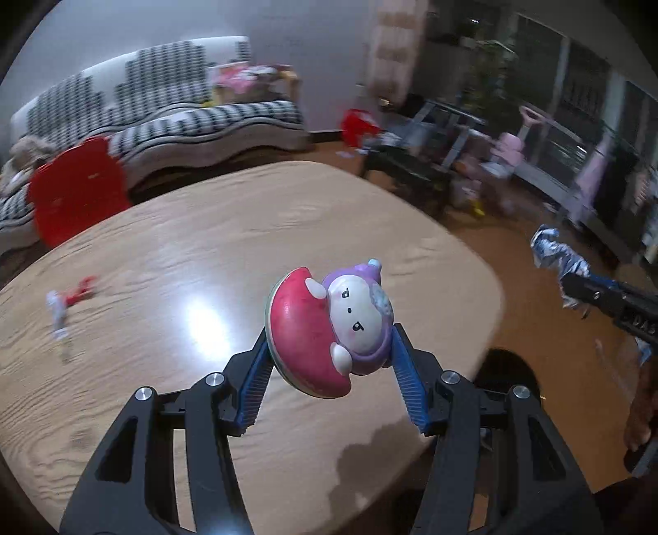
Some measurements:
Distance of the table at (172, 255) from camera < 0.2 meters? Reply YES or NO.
NO

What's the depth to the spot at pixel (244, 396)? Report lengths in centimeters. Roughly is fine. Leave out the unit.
7

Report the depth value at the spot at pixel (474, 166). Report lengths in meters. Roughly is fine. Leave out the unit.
1.24

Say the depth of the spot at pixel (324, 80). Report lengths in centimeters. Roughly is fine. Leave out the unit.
163

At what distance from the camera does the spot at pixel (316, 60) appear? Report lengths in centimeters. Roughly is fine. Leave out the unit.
147

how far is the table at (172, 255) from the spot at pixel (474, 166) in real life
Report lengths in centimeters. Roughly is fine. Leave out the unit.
154

